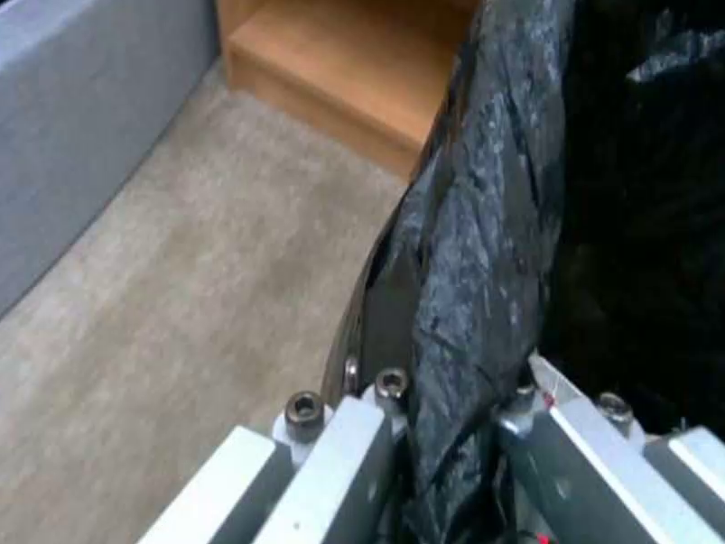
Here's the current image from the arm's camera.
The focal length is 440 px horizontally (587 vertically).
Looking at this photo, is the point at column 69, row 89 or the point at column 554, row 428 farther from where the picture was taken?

The point at column 69, row 89

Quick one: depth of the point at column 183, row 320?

19.4 inches

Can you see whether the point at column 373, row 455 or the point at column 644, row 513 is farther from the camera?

The point at column 373, row 455

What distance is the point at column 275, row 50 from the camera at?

25.0 inches

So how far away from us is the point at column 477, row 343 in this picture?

3.8 inches

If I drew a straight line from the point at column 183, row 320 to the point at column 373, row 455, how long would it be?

17.9 inches

